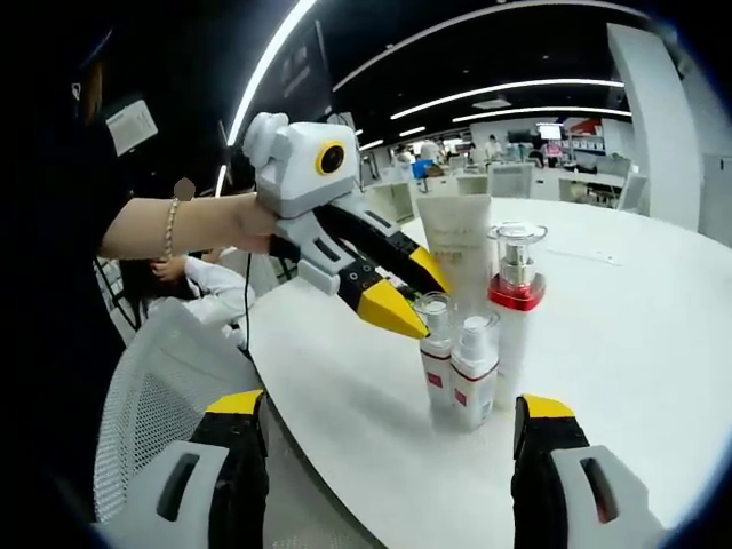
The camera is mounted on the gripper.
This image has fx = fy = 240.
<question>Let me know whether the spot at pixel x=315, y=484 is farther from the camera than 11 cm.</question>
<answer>Yes.</answer>
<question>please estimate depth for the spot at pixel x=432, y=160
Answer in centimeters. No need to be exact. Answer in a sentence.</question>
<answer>Seen from the camera, the spot at pixel x=432, y=160 lies at a depth of 297 cm.</answer>
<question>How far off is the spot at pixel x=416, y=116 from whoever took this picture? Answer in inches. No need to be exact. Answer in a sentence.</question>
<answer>The spot at pixel x=416, y=116 lies at roughly 190 in from the camera.</answer>
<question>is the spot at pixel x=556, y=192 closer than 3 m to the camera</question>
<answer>Yes.</answer>
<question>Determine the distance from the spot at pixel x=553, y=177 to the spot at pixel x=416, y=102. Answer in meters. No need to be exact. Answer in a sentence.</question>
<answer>Measured in 3D, the distance from the spot at pixel x=553, y=177 to the spot at pixel x=416, y=102 is 4.24 m.</answer>
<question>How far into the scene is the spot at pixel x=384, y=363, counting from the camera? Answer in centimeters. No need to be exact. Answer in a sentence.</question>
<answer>The distance between the lens and the spot at pixel x=384, y=363 is 29 cm.</answer>
